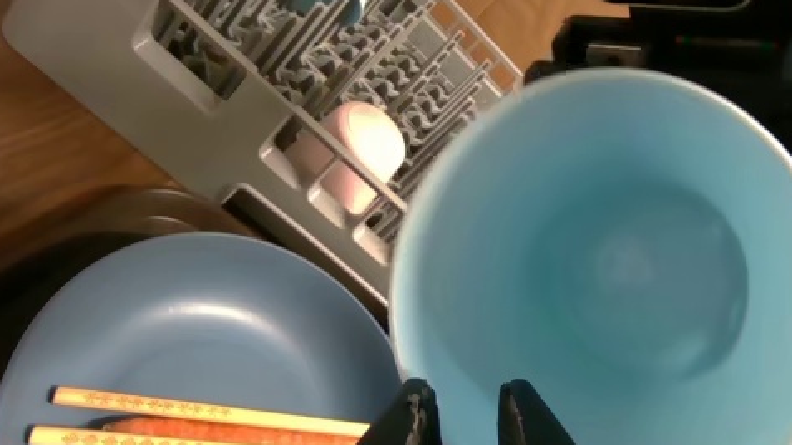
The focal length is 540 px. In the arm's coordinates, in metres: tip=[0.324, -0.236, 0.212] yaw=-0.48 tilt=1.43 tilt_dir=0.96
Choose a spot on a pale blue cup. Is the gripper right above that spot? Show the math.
Pale blue cup: pixel (698, 324)
Where the gripper would land: below the picture
Gap right in the picture ≈ 0.050 m
Gap up in the picture ≈ 0.030 m
Picture right, in the arm's axes = (cos(yaw), sin(yaw)) = (cos(-0.48), sin(-0.48)) = (0.887, -0.462)
Picture up, in the arm's axes = (-sin(yaw), cos(yaw)) = (0.462, 0.887)
Move = gap right × picture right + gap up × picture up = 0.050 × (0.887, -0.462) + 0.030 × (0.462, 0.887) = (0.058, 0.004) m
Goal = tip + move = (0.324, -0.236) + (0.058, 0.004) = (0.382, -0.232) m
Distance to move = √(0.058² + 0.004²) = 0.058 m
Lined up (within 0.02 m)? 0.058 ≥ 0.02, so no
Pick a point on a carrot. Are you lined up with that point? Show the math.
Carrot: pixel (151, 425)
Where the gripper would land: below the picture
Gap right in the picture ≈ -0.009 m
Gap up in the picture ≈ 0.080 m
Picture right, in the arm's axes = (cos(yaw), sin(yaw)) = (cos(-0.48), sin(-0.48)) = (0.887, -0.462)
Picture up, in the arm's axes = (-sin(yaw), cos(yaw)) = (0.462, 0.887)
Move = gap right × picture right + gap up × picture up = -0.009 × (0.887, -0.462) + 0.080 × (0.462, 0.887) = (0.029, 0.075) m
Goal = tip + move = (0.324, -0.236) + (0.029, 0.075) = (0.353, -0.161) m
Distance to move = √(0.029² + 0.075²) = 0.080 m
Lined up (within 0.02 m)? 0.080 ≥ 0.02, so no
